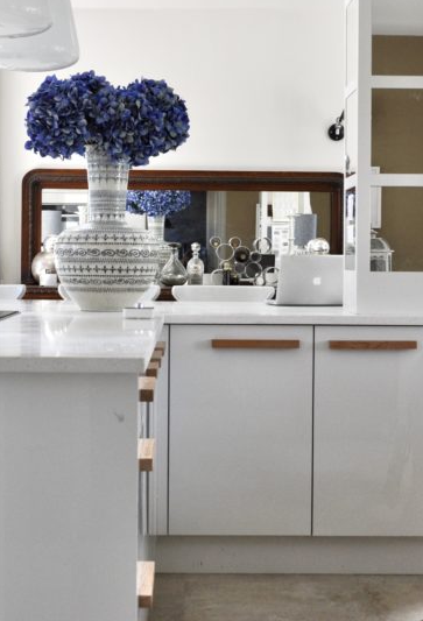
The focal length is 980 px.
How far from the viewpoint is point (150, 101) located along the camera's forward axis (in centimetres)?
290

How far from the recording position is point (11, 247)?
5.88 metres

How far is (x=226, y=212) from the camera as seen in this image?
19.2 feet

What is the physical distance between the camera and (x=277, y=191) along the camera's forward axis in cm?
587

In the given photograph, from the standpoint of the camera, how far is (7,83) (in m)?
5.79

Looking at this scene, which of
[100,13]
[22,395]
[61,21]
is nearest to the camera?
[22,395]

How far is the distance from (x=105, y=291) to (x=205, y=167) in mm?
3090

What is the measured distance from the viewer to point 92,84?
2832 millimetres

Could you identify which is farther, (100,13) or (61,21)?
(100,13)

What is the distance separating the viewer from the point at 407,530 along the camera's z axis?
3415 millimetres

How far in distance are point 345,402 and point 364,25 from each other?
4.51 feet

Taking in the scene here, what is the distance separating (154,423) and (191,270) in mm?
2542

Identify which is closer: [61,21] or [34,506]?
[34,506]

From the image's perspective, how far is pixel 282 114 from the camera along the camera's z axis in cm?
585

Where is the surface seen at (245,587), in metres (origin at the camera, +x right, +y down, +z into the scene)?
(0.11, 0.92, 3.33)

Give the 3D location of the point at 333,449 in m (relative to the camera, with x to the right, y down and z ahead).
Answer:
(0.42, 0.47, 3.40)

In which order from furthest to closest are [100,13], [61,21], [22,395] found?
[100,13] > [61,21] > [22,395]

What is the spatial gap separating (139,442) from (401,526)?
63.5 inches

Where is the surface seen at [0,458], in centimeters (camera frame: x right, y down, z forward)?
(-41, 28, 190)

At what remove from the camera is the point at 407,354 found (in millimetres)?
3396

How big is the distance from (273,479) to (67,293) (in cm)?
98

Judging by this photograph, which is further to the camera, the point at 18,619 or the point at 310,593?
the point at 310,593

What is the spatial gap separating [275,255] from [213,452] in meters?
2.64
